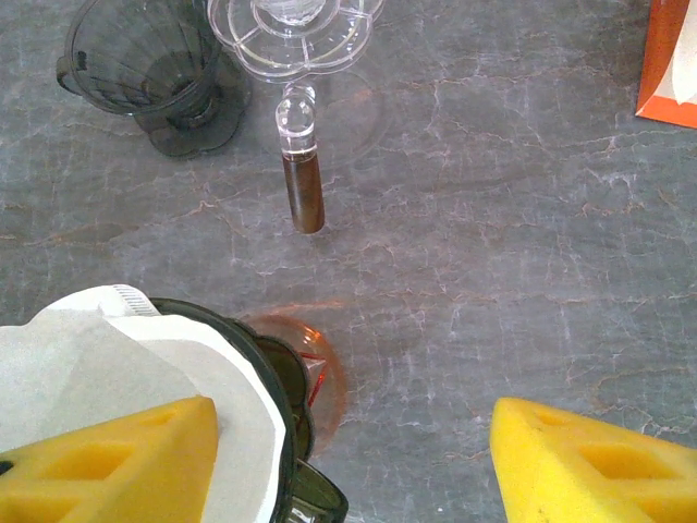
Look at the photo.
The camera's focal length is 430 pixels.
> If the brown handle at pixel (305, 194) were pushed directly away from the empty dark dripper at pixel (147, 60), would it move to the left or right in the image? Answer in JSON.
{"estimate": "right"}
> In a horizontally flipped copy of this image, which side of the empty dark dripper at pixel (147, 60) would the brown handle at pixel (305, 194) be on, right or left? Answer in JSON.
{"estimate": "left"}
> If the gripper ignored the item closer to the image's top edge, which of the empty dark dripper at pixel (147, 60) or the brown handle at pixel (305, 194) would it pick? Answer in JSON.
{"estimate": "the brown handle"}
